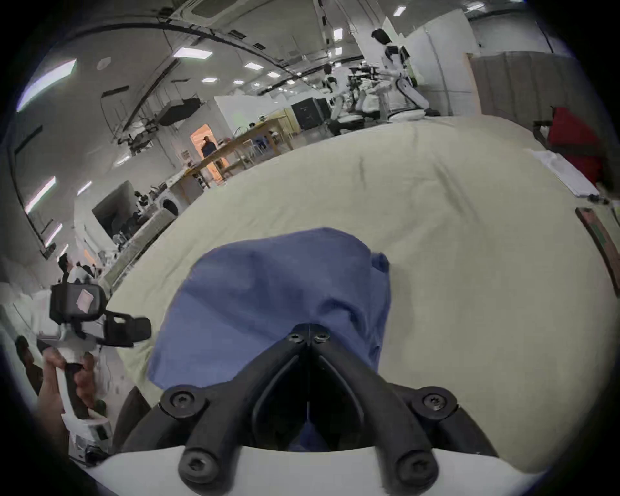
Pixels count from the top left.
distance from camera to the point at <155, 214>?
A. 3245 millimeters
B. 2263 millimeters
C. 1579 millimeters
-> C. 1579 millimeters
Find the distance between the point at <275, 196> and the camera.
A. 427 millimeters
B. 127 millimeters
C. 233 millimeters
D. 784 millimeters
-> A. 427 millimeters
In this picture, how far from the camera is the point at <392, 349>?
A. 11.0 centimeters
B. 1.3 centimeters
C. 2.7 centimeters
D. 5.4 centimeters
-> A. 11.0 centimeters
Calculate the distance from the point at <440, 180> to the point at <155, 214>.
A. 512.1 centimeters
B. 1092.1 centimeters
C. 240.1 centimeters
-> C. 240.1 centimeters
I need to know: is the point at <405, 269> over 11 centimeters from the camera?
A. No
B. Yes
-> B. Yes
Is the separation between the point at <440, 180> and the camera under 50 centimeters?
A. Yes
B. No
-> A. Yes
